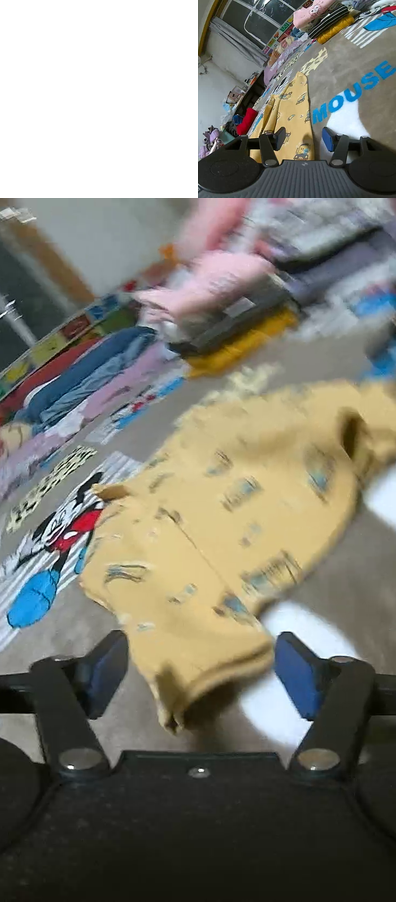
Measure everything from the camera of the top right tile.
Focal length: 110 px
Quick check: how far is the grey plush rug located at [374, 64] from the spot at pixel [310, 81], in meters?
About 0.173 m, straight-line.

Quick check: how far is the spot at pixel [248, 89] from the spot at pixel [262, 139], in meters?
About 1.745 m, straight-line.

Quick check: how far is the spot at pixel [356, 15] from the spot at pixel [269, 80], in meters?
About 1.394 m, straight-line.

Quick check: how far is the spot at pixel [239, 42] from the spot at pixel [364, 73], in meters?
About 2.031 m, straight-line.

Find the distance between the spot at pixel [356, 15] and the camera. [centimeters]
Roughly 33.3 cm.

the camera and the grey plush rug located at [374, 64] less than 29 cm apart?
yes

